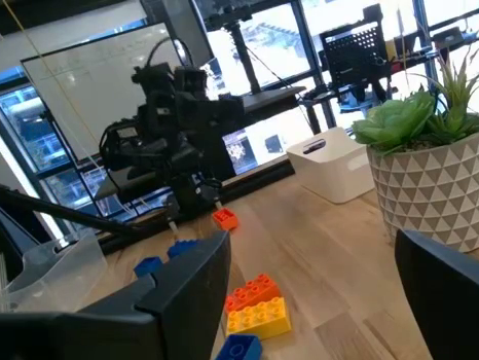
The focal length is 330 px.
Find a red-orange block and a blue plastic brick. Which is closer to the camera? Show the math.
Red-orange block: pixel (261, 289), depth ≈ 38.5 cm
Blue plastic brick: pixel (243, 350), depth ≈ 30.8 cm
Compare the depths: 30.8 < 38.5
Closer to the camera: blue plastic brick
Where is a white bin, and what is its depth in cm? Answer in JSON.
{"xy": [330, 163], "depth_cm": 53.3}
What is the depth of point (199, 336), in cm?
7.8
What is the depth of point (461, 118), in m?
0.335
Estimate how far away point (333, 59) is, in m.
2.375
